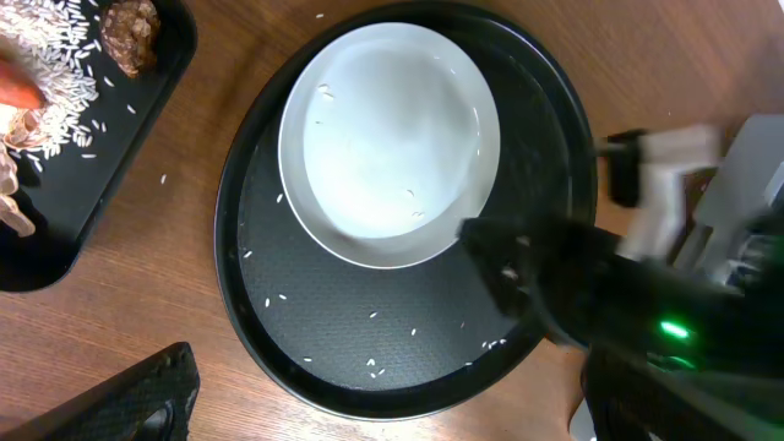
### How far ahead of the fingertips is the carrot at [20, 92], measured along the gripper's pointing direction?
15.6 cm.

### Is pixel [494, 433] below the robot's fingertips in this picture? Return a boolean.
True.

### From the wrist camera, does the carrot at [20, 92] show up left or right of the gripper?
Left.

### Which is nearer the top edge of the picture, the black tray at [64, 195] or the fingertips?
The black tray at [64, 195].

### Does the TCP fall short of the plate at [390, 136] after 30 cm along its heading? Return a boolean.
False

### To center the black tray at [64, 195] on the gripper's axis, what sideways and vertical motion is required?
20.5 cm to the left / 2.1 cm down.

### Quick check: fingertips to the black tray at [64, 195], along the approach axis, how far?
15.6 cm.

